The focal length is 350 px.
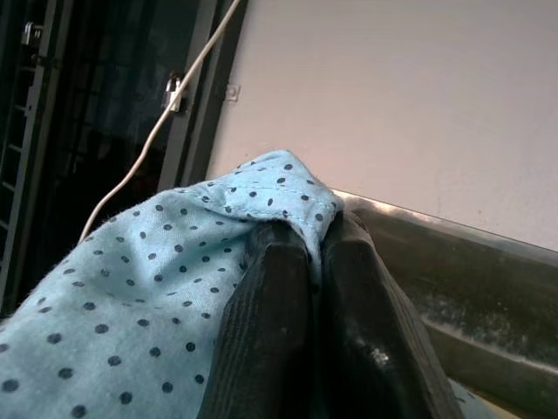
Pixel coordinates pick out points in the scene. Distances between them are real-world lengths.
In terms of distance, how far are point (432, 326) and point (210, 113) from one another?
0.56 m

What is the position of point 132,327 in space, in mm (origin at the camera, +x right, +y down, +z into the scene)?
(-29, 24, 70)

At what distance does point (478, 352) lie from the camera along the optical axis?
353mm

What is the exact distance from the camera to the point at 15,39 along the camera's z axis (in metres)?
0.93

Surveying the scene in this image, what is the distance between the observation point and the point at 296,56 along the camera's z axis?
2.210ft

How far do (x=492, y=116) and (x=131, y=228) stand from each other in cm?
57.8

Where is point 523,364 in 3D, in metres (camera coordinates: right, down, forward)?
(0.231, 0.152, 0.336)

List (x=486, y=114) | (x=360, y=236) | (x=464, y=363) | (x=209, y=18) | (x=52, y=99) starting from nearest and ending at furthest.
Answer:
(x=360, y=236)
(x=464, y=363)
(x=486, y=114)
(x=209, y=18)
(x=52, y=99)

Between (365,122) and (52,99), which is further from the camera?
(52,99)

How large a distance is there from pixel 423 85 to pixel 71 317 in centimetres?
61.0

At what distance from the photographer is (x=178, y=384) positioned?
6.5 cm

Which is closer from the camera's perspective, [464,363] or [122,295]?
[122,295]

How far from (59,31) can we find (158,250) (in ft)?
3.50

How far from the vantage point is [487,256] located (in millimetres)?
365

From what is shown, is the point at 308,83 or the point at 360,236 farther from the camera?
the point at 308,83

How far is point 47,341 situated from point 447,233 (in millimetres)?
394

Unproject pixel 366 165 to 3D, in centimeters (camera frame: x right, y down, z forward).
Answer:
(15.2, -6.7, 61.9)

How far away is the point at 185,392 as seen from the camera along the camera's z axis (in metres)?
0.06

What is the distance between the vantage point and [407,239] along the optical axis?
407 millimetres

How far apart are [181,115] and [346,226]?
0.70 m

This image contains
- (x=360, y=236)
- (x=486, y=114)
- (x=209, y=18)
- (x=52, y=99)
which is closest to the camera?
(x=360, y=236)

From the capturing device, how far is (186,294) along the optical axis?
8.5cm

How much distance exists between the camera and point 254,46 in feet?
2.37
